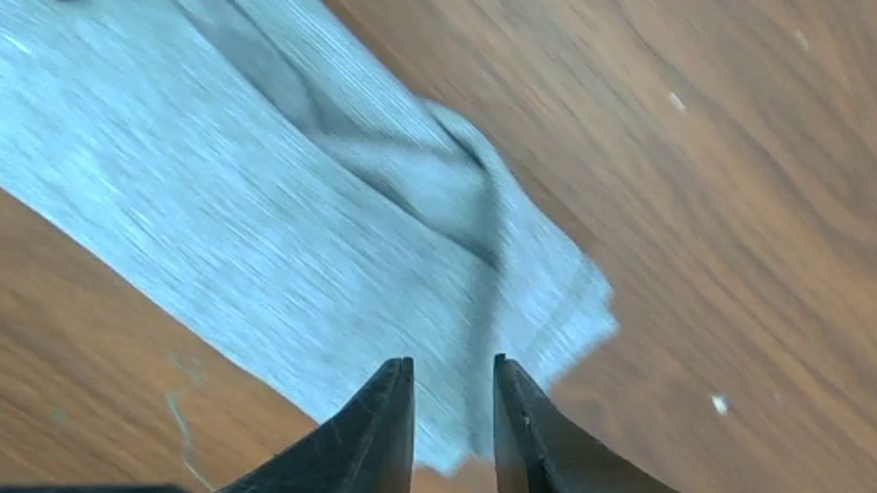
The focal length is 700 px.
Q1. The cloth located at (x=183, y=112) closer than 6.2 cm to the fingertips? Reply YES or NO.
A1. NO

